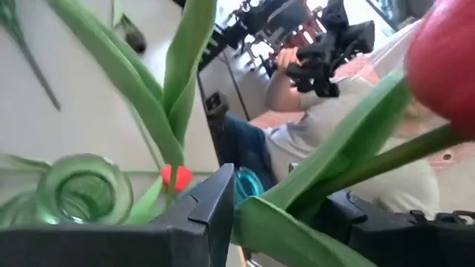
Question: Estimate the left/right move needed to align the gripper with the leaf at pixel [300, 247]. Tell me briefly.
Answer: Roughly 0.3 in to the right.

